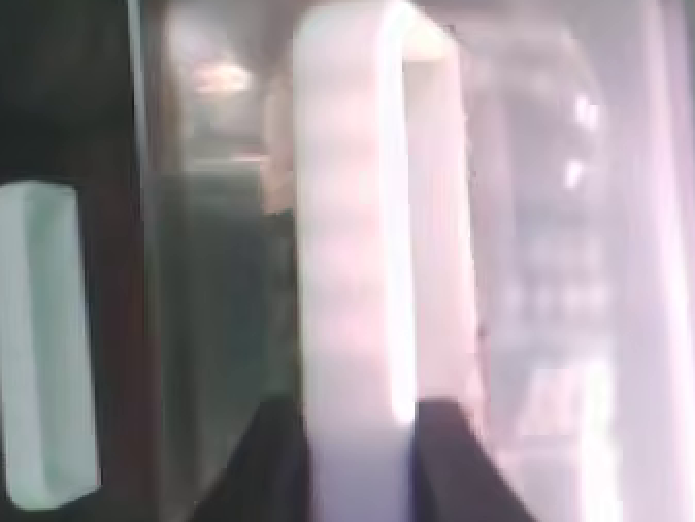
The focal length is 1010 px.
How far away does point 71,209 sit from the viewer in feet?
1.101

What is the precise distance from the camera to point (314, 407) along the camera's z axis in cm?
10.5

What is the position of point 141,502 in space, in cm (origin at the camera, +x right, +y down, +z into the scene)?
(-6.4, 7.5, 32.7)

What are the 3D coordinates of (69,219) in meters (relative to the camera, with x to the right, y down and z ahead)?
(-0.091, -0.014, 0.334)

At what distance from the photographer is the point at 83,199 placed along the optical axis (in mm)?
338

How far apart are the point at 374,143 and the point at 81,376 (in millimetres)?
247

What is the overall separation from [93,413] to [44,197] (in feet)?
0.234

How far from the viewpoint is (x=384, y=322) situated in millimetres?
103

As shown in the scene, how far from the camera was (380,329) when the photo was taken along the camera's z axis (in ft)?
0.339

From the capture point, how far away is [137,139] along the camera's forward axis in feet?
1.091

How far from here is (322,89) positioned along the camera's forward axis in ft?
0.350

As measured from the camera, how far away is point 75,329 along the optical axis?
0.330m

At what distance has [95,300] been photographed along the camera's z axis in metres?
0.335

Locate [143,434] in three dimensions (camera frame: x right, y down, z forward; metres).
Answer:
(-0.064, 0.054, 0.327)
